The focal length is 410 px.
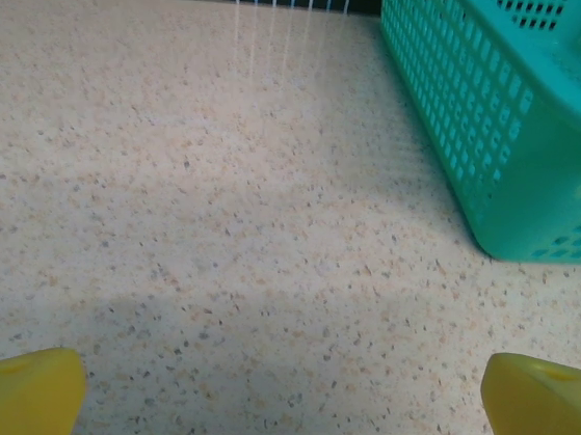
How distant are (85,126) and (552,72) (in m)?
0.244

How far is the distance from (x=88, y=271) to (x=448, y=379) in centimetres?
16.7

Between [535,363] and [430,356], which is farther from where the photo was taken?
[430,356]

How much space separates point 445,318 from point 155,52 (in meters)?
0.286

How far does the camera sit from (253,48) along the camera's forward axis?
1.130 ft

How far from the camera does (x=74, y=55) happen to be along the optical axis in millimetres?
303

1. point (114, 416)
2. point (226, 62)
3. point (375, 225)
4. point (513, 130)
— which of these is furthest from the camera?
point (226, 62)

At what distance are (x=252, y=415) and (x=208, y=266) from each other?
7.1 cm

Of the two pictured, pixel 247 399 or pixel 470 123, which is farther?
pixel 470 123

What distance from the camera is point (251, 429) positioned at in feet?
0.487

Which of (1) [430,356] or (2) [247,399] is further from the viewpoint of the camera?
(1) [430,356]

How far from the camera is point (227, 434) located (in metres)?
0.146

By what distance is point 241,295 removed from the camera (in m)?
0.186

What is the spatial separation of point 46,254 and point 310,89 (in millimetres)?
215

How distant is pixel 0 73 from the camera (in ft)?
0.904

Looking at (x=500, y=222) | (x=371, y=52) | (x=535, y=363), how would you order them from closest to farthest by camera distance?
(x=535, y=363) < (x=500, y=222) < (x=371, y=52)

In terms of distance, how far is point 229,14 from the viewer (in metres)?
0.384

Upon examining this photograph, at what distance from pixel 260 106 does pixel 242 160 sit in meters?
0.060

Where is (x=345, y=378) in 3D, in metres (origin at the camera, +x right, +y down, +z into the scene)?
(0.023, 0.067, 0.167)

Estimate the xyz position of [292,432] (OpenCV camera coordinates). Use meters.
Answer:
(0.001, 0.081, 0.150)

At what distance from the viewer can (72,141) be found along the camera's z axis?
239 mm

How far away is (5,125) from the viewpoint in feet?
0.790

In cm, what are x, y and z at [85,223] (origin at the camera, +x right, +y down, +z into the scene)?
(-10.4, 0.3, 20.0)
